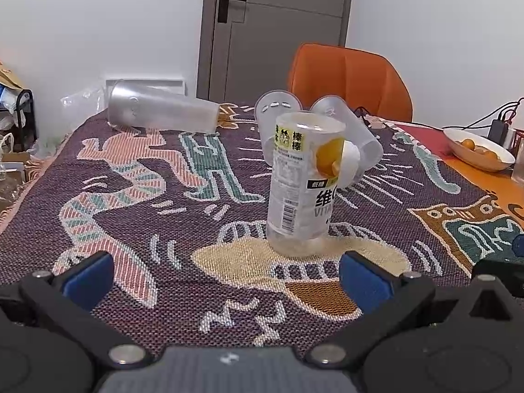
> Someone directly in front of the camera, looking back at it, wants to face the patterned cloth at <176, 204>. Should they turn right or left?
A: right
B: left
A: right
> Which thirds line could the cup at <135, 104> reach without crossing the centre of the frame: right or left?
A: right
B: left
B: left
